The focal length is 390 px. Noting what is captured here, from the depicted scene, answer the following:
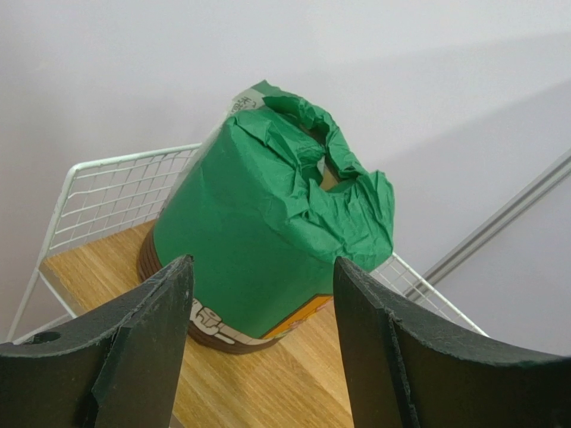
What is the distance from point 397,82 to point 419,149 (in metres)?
0.14

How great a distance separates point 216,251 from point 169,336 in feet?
0.29

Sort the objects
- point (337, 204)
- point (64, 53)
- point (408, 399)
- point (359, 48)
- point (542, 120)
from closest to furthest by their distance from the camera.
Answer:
point (408, 399) < point (337, 204) < point (64, 53) < point (359, 48) < point (542, 120)

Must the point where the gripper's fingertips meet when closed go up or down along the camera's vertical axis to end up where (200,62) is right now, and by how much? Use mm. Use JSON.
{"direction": "up", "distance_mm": 164}

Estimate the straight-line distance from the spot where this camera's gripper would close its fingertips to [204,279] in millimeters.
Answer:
67

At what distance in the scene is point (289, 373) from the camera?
25.3cm

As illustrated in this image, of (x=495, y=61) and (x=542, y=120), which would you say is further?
(x=542, y=120)

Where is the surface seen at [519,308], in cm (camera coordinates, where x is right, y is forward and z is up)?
(50.0, 84.7, -20.2)

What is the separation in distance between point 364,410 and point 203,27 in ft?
1.11

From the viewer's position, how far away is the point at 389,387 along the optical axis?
0.08 metres

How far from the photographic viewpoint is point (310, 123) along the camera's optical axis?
20.1cm

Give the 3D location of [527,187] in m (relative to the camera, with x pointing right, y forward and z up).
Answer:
(0.497, 0.817, 0.054)

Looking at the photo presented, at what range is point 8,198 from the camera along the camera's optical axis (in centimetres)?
37.5

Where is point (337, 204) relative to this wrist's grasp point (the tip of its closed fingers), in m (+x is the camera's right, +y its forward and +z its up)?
(0.034, 0.045, 0.025)

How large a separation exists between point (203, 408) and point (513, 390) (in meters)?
0.19

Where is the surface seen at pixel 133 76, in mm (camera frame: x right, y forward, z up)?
(-139, 344, 126)

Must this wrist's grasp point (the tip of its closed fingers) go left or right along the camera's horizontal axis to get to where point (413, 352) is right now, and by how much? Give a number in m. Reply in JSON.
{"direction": "right", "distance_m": 0.032}

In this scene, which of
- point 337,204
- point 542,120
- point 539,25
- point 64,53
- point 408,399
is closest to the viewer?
point 408,399

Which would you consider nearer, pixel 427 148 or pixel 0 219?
pixel 0 219

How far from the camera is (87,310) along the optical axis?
0.20 m

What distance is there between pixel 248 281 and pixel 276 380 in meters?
0.09

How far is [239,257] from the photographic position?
0.19 meters

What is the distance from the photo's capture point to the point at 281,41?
1.255ft

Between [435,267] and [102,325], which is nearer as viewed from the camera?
[102,325]

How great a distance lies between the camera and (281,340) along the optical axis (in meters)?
0.27

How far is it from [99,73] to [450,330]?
350mm

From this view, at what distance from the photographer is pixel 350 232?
192 mm
